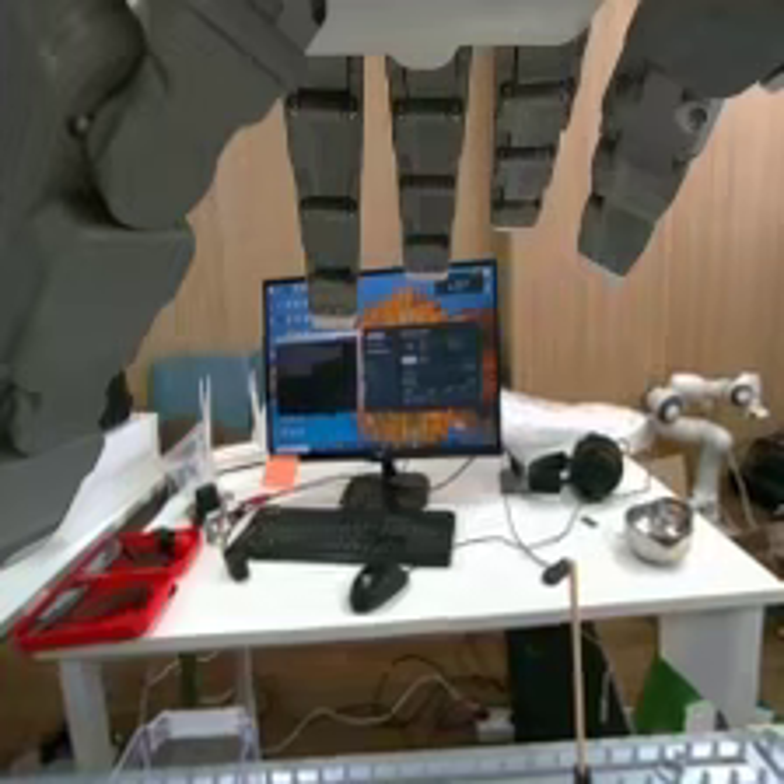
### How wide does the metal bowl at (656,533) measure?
10.6cm.

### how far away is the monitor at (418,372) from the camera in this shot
108.7cm.

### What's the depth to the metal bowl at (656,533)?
81.9cm.

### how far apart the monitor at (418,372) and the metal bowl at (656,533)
52.6cm.

